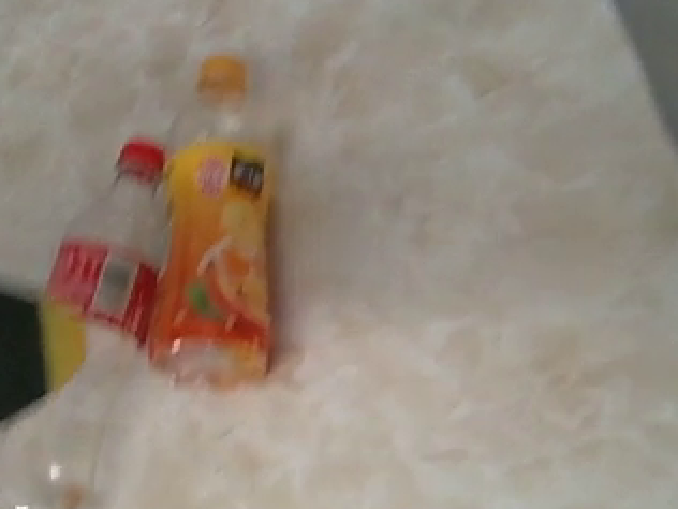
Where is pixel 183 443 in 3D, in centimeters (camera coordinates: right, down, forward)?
(-8.6, 10.4, 45.8)

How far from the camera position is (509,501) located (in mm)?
363

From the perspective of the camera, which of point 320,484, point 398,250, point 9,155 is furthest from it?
point 9,155

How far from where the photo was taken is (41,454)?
1.623ft

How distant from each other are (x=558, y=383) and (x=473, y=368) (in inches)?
1.62

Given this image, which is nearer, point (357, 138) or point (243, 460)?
point (243, 460)

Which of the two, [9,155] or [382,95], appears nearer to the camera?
[382,95]

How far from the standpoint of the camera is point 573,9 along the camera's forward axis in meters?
0.467

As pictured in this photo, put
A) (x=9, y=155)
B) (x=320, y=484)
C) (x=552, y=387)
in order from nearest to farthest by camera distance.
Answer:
(x=552, y=387) < (x=320, y=484) < (x=9, y=155)

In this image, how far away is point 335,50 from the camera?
21.29 inches

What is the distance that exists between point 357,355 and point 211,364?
7.4 centimetres

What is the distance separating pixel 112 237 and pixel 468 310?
0.686 feet

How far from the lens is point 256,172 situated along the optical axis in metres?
0.472

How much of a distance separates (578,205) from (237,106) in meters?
0.228

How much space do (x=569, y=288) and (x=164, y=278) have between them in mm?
201

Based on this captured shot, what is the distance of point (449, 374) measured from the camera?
0.404 meters

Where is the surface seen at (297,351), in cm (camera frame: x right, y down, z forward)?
(-2.3, 5.2, 45.1)

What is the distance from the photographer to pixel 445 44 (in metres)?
0.500

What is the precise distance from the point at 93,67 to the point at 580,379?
1.519 feet

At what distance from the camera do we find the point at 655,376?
36.0 cm

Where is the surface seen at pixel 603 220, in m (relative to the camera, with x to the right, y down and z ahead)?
(0.124, -0.016, 0.404)

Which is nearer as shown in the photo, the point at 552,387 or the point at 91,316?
the point at 552,387

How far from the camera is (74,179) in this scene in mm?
612
